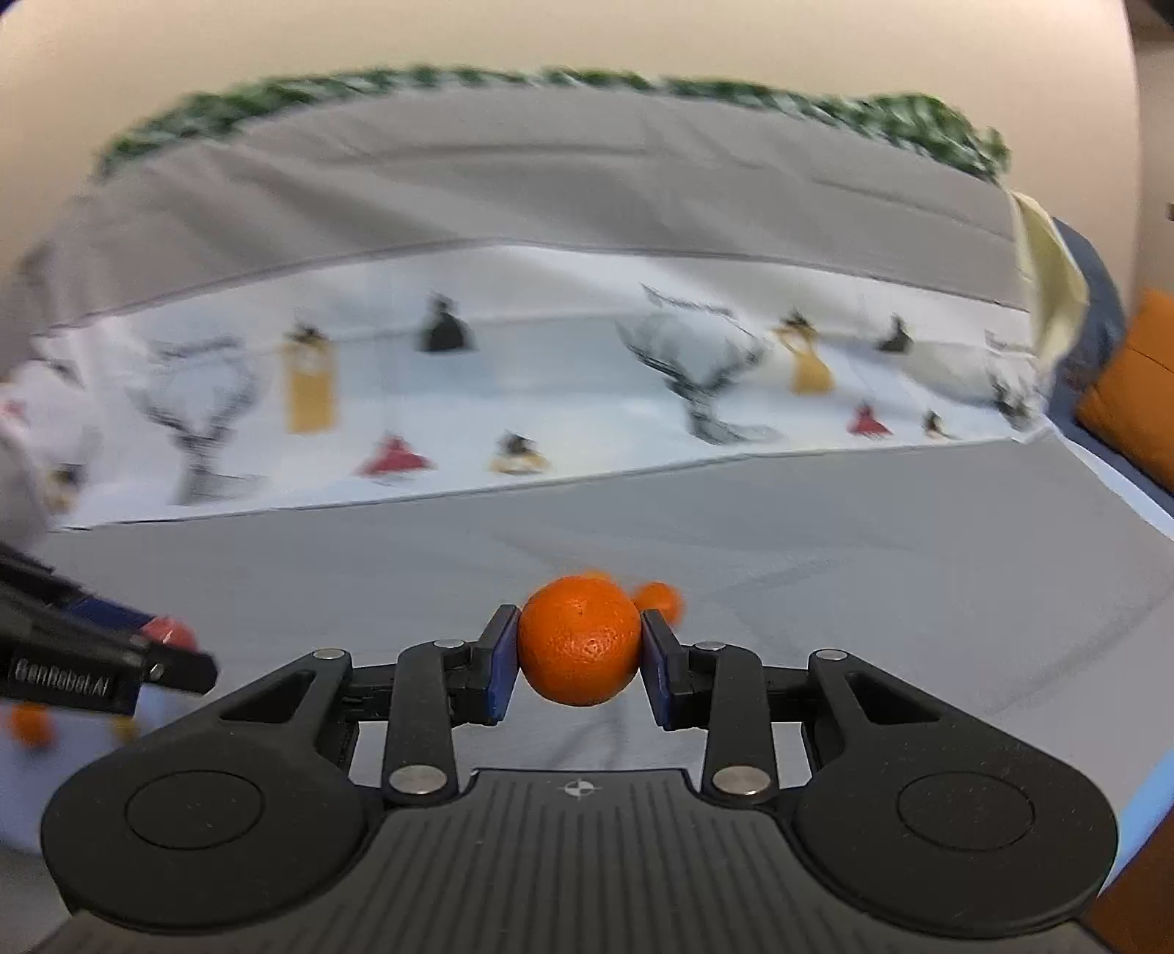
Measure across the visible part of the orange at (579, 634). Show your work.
Physical size ≈ 3.2 cm
Edge pixels: (579, 575), (579, 707)
Size in the image = 707 - 575 = 132 px
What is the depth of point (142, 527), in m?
0.46
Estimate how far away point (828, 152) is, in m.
0.60
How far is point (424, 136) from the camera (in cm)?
52.5
